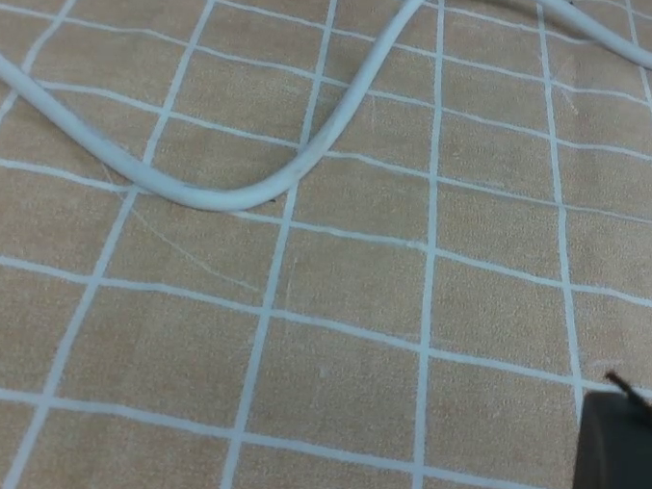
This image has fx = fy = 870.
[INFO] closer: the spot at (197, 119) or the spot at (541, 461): The spot at (541, 461)
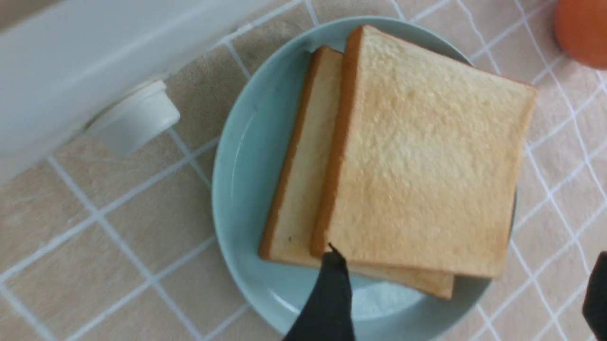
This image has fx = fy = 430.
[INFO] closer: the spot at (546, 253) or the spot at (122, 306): The spot at (122, 306)
